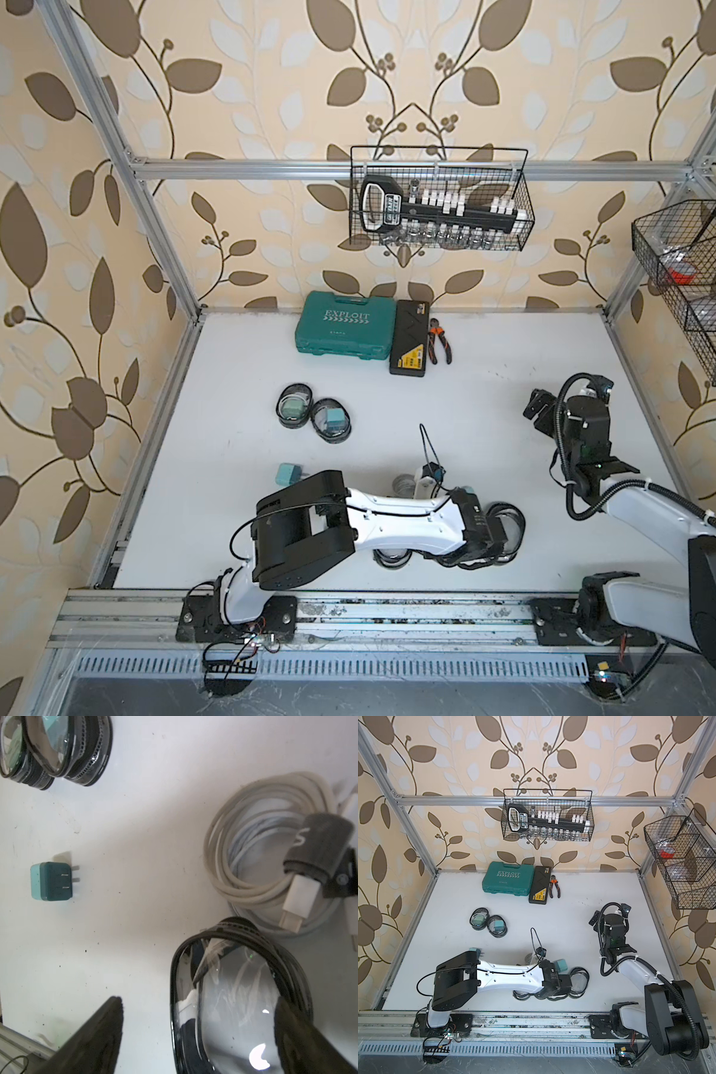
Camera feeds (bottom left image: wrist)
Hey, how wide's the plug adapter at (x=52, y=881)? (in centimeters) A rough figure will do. Roughly 5 cm.
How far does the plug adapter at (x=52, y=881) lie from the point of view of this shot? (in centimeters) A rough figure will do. Roughly 22 cm.
